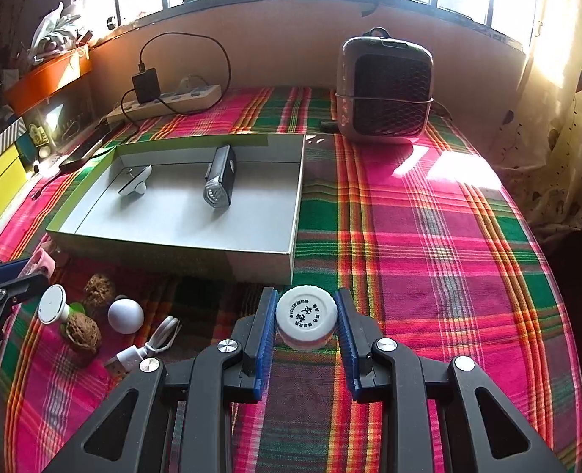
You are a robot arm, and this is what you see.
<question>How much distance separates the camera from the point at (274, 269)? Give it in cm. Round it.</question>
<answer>16</answer>
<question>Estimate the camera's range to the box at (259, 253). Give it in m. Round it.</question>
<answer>0.15</answer>
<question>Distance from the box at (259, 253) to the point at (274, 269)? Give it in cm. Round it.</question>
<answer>2</answer>
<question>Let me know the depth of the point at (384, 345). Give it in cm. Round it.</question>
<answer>8</answer>
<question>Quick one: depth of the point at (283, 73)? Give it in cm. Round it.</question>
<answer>45</answer>
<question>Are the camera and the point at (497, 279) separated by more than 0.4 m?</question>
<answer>no</answer>
